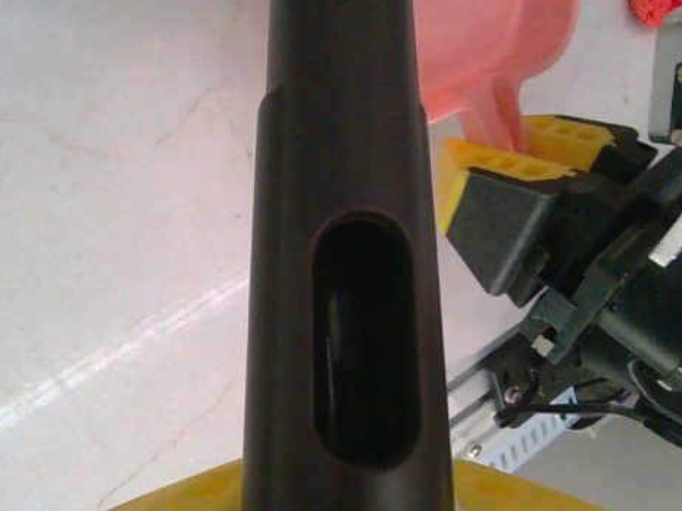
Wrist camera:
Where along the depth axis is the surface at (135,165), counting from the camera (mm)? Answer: around 263 mm
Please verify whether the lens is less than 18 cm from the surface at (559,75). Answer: no
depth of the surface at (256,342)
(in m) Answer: around 0.070 m
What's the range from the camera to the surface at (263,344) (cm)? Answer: around 6.8 cm
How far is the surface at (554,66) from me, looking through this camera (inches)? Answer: around 14.2 in
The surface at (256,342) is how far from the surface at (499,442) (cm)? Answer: around 41.1 cm
